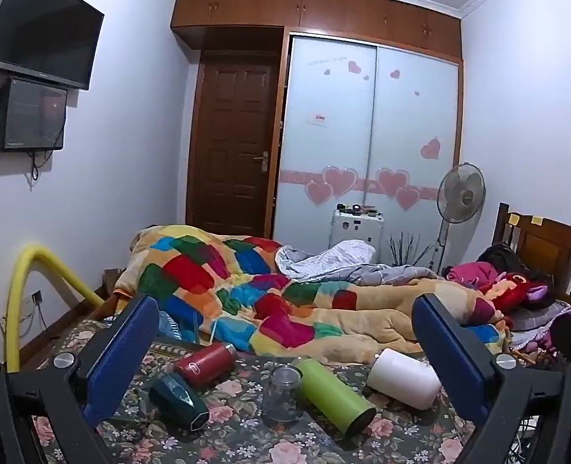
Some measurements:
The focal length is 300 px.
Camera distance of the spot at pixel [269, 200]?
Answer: Roughly 92.6 in from the viewpoint.
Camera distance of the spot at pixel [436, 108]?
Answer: Roughly 84.3 in from the viewpoint.
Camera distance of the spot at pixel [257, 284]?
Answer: Roughly 43.4 in from the viewpoint.
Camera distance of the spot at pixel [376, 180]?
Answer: Roughly 91.0 in from the viewpoint.
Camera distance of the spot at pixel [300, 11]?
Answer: Roughly 77.8 in from the viewpoint.
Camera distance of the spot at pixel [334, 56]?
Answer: Roughly 82.7 in from the viewpoint.
